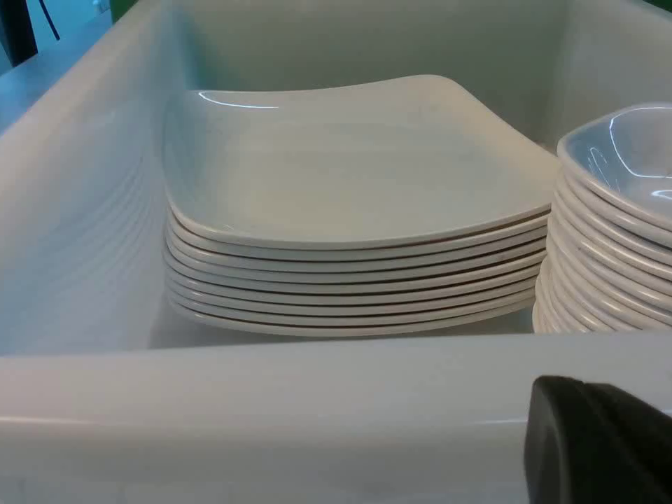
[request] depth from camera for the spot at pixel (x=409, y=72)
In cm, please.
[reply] 55.0 centimeters
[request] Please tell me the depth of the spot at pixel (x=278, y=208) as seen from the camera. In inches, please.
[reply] 14.3 inches
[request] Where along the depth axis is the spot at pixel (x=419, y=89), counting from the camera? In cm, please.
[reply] 50.4 centimeters
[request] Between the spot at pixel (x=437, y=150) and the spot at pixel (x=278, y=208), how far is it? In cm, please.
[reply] 13.3 centimeters
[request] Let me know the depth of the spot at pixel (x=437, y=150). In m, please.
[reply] 0.435 meters
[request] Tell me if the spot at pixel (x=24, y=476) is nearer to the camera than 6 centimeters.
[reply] No
